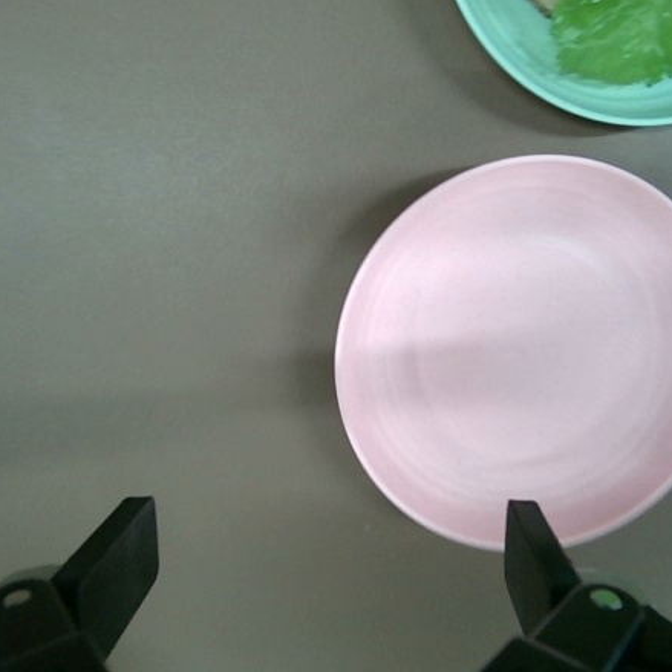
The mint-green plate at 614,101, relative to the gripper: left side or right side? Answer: That's right.
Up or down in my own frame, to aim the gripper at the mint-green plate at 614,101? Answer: Shift up.
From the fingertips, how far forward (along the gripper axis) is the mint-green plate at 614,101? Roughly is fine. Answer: Approximately 0.14 m.
